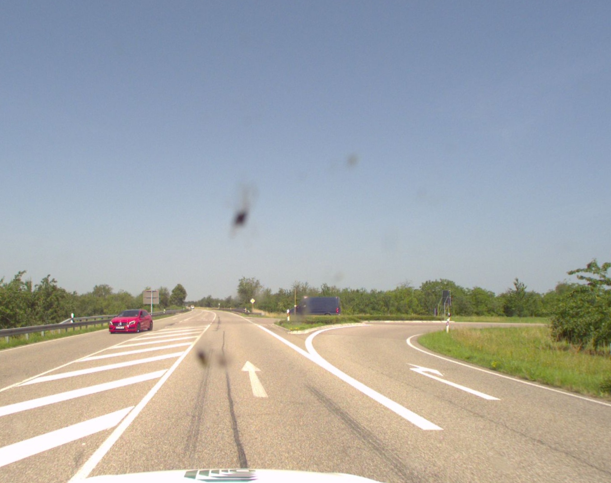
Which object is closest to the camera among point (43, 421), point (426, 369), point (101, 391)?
point (43, 421)

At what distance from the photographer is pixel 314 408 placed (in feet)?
21.4

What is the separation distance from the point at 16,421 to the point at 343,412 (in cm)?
470

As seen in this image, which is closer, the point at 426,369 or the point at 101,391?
the point at 101,391

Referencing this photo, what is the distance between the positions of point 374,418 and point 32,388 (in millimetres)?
6234

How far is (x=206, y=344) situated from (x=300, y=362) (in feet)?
22.0

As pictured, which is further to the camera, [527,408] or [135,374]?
[135,374]

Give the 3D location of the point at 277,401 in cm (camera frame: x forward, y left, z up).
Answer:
(687, 47, -254)

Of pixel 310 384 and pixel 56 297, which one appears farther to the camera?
pixel 56 297

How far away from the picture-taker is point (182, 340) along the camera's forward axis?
1936 centimetres

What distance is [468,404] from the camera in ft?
24.2

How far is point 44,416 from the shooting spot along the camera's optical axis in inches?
210

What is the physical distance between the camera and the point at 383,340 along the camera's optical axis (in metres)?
21.6

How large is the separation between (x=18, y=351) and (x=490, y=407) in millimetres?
15497

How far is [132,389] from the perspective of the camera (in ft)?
24.6

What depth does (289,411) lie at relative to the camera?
20.7 ft

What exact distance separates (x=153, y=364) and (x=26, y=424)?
6065 millimetres

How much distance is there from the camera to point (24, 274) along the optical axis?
109 feet

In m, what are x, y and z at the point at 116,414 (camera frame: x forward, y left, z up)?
(5.64, 2.71, -2.43)

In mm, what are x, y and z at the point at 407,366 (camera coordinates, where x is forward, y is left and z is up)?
(12208, -2609, -3324)

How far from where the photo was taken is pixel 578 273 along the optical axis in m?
20.3

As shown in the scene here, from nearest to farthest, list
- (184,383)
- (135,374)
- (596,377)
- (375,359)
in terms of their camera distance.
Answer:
(184,383)
(135,374)
(596,377)
(375,359)

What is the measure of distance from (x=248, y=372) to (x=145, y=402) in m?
3.75
